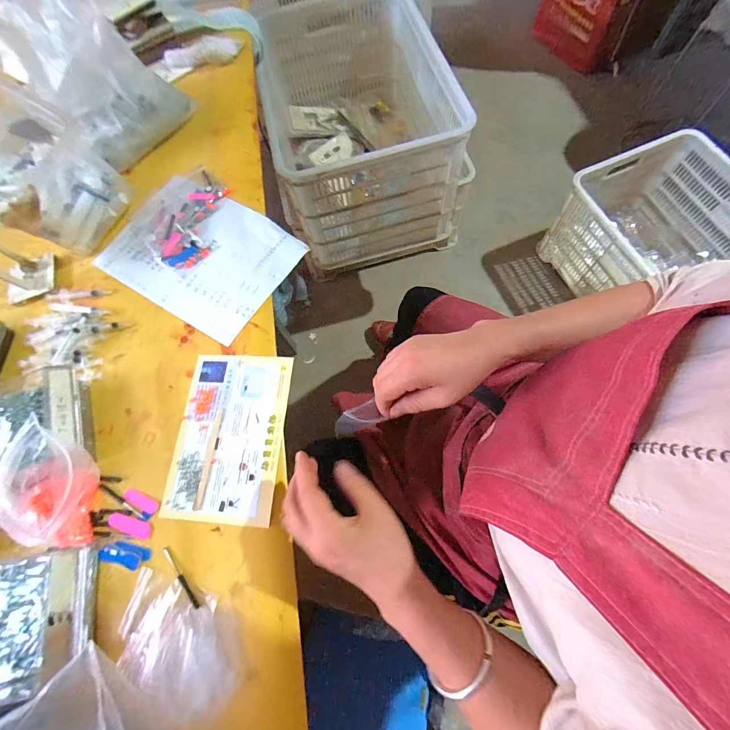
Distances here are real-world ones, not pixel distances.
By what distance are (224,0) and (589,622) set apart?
1232mm

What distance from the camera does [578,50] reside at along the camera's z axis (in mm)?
1637

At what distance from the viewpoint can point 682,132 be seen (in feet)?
3.167

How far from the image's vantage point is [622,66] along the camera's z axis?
1.562 meters

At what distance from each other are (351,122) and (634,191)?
1020mm

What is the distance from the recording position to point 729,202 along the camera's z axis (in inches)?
39.20

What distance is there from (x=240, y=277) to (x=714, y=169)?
55.49 inches

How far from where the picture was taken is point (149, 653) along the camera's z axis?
349mm

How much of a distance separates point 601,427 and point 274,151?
0.779m

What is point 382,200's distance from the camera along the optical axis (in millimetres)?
794

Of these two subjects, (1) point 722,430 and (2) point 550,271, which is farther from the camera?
(2) point 550,271

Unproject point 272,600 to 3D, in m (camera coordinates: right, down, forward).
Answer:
(-0.101, 0.258, 0.369)

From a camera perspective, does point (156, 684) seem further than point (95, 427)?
No

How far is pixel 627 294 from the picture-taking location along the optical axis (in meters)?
0.356

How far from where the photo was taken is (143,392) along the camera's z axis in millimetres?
457

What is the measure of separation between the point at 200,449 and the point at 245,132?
57.2 centimetres

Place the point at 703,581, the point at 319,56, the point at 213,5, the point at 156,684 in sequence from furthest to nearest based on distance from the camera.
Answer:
the point at 319,56, the point at 213,5, the point at 156,684, the point at 703,581

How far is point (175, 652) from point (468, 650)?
295 millimetres

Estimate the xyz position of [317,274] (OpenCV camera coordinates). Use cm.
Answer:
(-18.4, -34.9, 130.1)

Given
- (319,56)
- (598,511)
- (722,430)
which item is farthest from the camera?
(319,56)

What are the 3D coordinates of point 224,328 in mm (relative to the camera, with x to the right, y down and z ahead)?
(-200, -52, 477)

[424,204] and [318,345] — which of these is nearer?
[424,204]

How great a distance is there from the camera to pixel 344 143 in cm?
101.4
